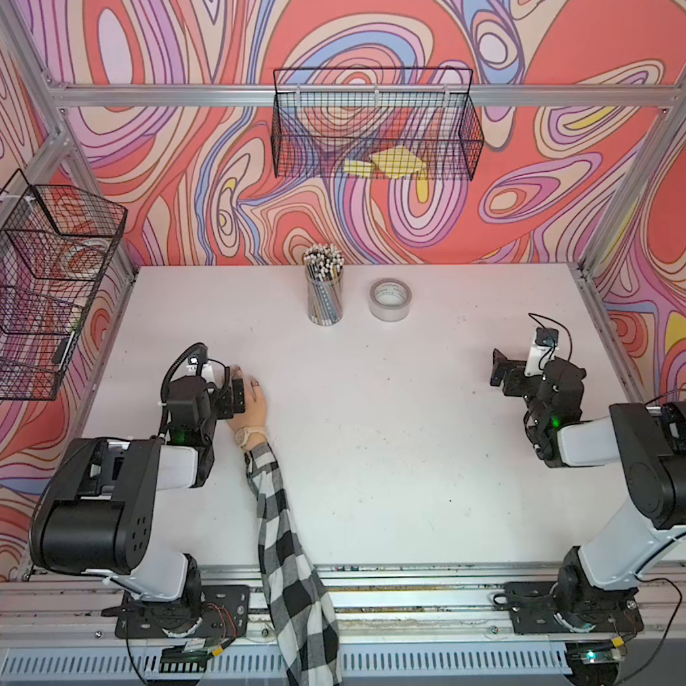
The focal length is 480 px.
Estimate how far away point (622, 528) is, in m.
0.575
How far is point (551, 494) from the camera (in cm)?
85.9
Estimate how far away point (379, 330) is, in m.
1.121
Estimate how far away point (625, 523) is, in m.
0.568
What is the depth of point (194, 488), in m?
0.685
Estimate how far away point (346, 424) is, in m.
0.959
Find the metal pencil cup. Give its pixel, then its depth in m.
(324, 266), 0.985 m
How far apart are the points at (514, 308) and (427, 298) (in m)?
0.209
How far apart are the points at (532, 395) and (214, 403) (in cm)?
55.9
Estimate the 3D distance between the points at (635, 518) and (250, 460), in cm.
58.5
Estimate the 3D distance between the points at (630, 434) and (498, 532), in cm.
40.0
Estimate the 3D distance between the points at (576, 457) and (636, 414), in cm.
17.4
